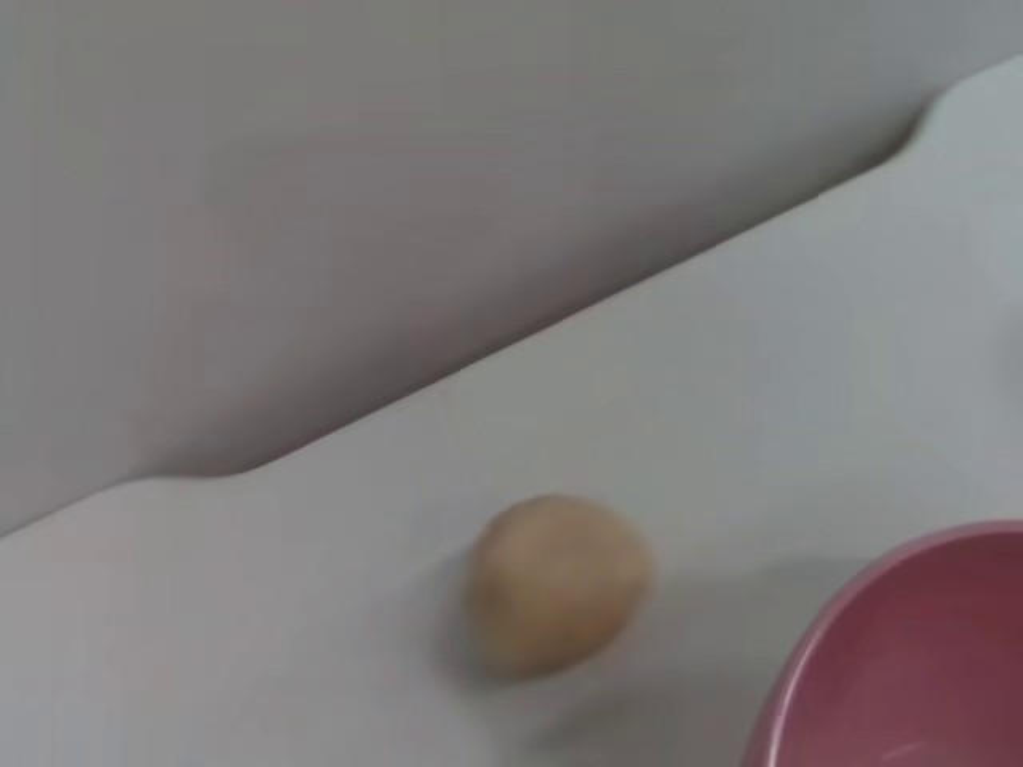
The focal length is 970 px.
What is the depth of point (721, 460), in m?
0.36
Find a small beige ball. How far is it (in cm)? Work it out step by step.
Location: (558, 580)
Edge pixels: (544, 497), (567, 668)
Apparent size = √((567 - 544)² + (668 - 497)²) = 173 px
True size ≈ 5.4 cm
Distance from the camera = focal length × true size / apparent size = 970 × 5.4 / 173 = 30.3 cm
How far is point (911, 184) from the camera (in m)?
0.43
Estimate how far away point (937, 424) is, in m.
0.35
